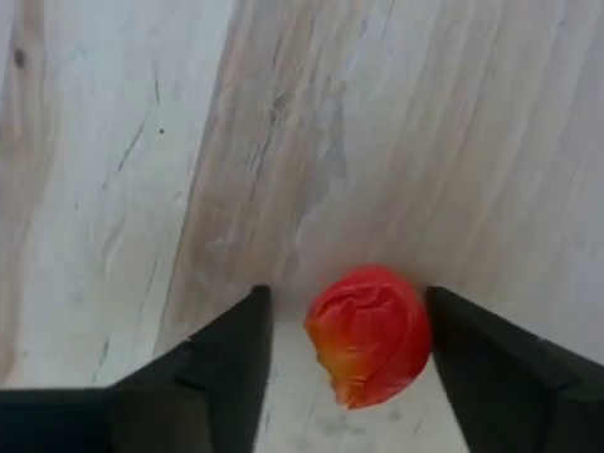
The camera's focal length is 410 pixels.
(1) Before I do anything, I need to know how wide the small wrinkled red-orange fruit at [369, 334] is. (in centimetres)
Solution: 2.6 centimetres
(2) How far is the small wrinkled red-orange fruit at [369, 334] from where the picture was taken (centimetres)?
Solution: 8.5 centimetres
